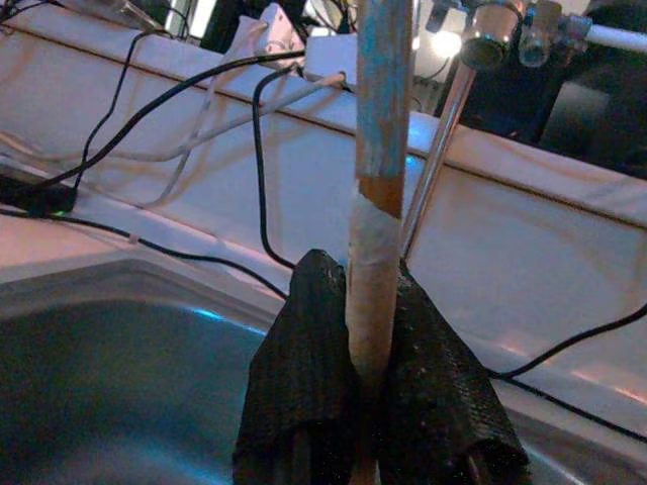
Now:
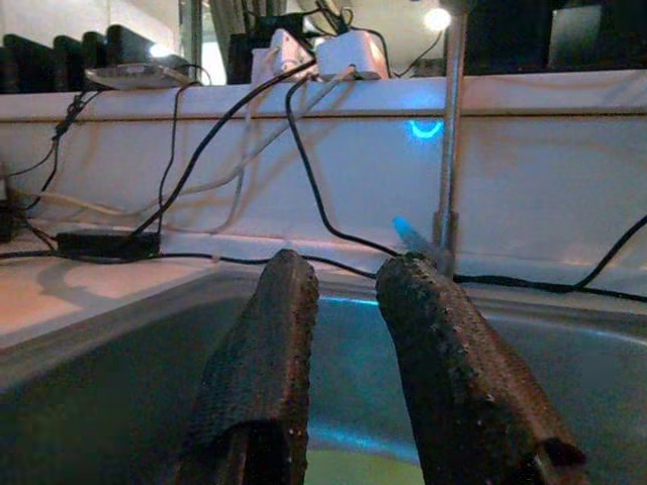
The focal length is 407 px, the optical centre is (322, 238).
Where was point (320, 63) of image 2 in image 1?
[308, 59]
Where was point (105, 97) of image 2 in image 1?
[49, 11]
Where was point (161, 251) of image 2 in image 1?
[74, 211]
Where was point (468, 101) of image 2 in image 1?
[454, 152]
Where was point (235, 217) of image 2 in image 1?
[169, 197]
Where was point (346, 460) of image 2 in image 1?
out of view
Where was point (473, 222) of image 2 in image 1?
[422, 279]
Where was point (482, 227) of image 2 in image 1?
[430, 287]
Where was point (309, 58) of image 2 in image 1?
[301, 46]
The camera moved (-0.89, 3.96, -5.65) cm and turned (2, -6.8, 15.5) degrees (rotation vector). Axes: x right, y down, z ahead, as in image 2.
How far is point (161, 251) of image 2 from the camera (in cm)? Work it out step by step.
In image 1: (74, 211)
Lens distortion: small
Without the rotation = (74, 211) rotated by (-2, 6.8, -15.5) degrees = (139, 283)
Shift in y = 283 - 251 = 32 px
Pixels from centre = 283 - 238 = 45 px
Depth = (focal length * move down - pixels from centre * move ahead) / shift = (407 * 3.96 - 45 * (-5.65)) / 32 = (1611.72 - (-254.25)) / 32 = 1865.97 / 32 = 58.3 cm
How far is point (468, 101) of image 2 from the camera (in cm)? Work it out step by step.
In image 1: (454, 152)
Lens distortion: small
Without the rotation = (454, 152) rotated by (-2, 6.8, -15.5) degrees = (480, 123)
Shift in y = 123 - 101 = 22 px
Pixels from centre = 123 - 238 = -115 px
Depth = (focal length * move down - pixels from centre * move ahead) / shift = (407 * 3.96 - (-115) * (-5.65)) / 22 = (1611.72 - 649.75) / 22 = 961.97 / 22 = 43.7 cm
